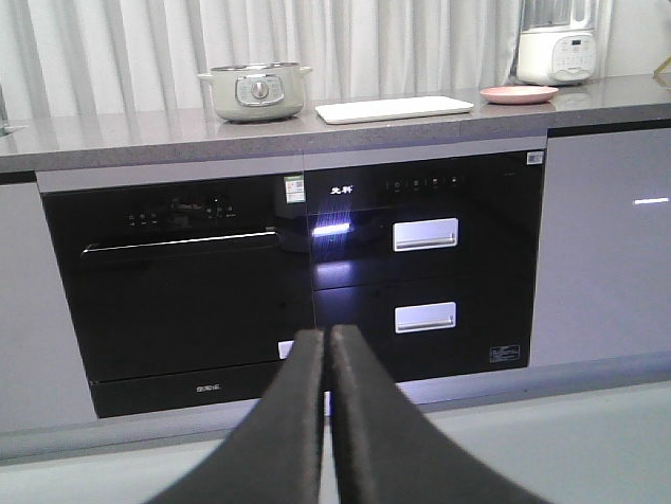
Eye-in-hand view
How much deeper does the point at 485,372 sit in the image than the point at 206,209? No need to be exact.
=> around 1 foot
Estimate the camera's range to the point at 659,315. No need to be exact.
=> around 5 feet
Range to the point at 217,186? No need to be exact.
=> around 4 feet
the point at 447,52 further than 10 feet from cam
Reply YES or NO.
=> NO
